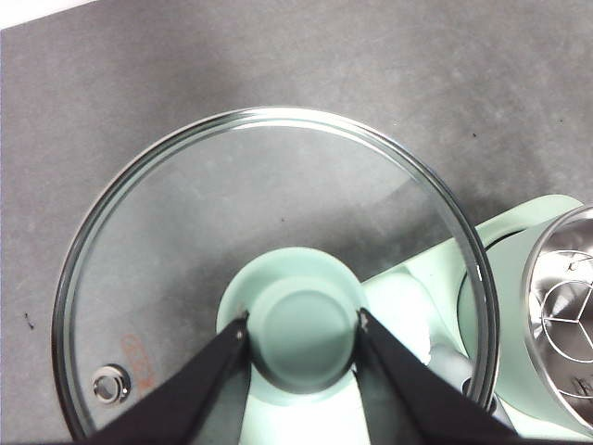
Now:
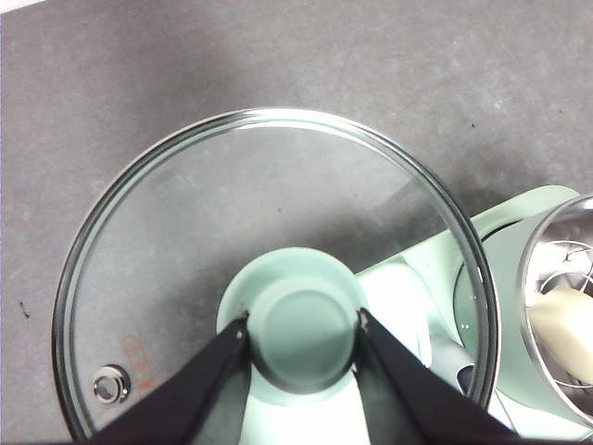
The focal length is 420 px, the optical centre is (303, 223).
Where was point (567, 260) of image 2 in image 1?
[570, 269]
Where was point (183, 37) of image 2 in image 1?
[187, 50]
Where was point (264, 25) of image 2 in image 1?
[266, 37]
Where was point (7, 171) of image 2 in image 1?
[13, 184]
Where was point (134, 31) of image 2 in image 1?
[138, 45]
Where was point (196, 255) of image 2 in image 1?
[200, 265]
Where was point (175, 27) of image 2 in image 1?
[179, 40]
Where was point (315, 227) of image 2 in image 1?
[318, 237]
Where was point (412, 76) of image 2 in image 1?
[413, 86]
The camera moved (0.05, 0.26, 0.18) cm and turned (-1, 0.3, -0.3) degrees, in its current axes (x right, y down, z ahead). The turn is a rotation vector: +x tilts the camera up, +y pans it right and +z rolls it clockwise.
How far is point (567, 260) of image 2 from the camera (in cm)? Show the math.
Match in image 1: (570, 269)
Lens distortion: small
Corrected for the turn = (570, 269) rotated by (1, -0.3, 0.3) degrees = (566, 263)
Shift in y = 263 − 260 = 3 px, too small to triangulate
Depth by eye ≈ 31.9 cm
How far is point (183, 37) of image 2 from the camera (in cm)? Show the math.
Match in image 1: (187, 50)
Lens distortion: small
Corrected for the turn = (187, 50) rotated by (1, -0.3, 0.3) degrees = (185, 40)
Shift in y = 40 − 37 = 3 px, too small to triangulate
Depth by eye ≈ 42.8 cm
